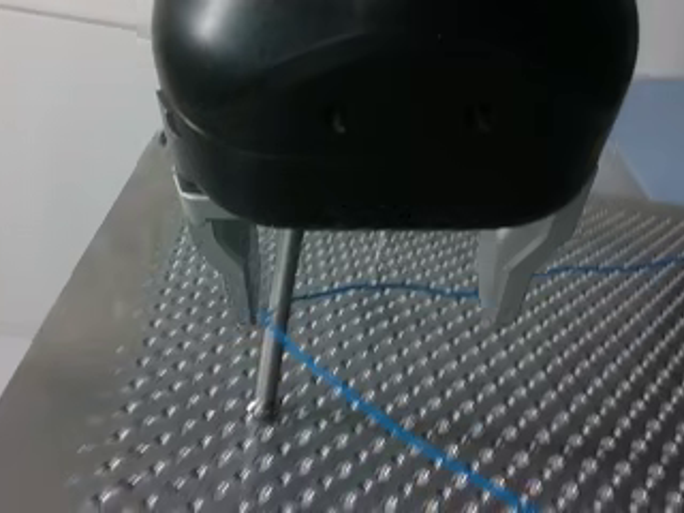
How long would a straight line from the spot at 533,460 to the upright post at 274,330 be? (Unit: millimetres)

161 millimeters

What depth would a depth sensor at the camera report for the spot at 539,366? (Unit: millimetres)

Approximately 441 millimeters.

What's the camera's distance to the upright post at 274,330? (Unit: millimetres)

Looks like 319 millimeters.

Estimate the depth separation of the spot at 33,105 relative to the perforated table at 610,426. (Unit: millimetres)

781 millimeters, approximately.

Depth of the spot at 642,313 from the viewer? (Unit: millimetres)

Around 544 millimeters.

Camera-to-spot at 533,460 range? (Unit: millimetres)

It's roughly 355 millimeters from the lens.

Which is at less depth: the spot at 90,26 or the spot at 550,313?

That's the spot at 550,313.

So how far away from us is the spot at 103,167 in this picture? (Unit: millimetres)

1246 millimeters.

